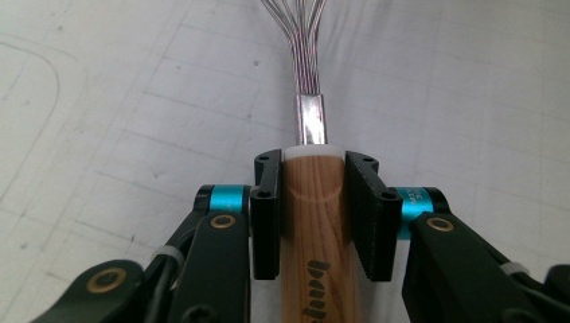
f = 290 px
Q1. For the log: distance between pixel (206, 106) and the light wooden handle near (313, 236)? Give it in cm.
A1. Roughly 8 centimetres in a straight line.

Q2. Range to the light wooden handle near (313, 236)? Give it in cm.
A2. 8 centimetres, roughly.

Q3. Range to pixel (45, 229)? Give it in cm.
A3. It's roughly 11 centimetres from the lens.

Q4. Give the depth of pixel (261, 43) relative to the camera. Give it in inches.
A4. Pixel (261, 43) sits about 5 inches away.

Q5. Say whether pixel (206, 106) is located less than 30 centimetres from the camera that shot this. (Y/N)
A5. Y.

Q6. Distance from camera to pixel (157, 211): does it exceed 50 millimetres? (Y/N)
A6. Y.

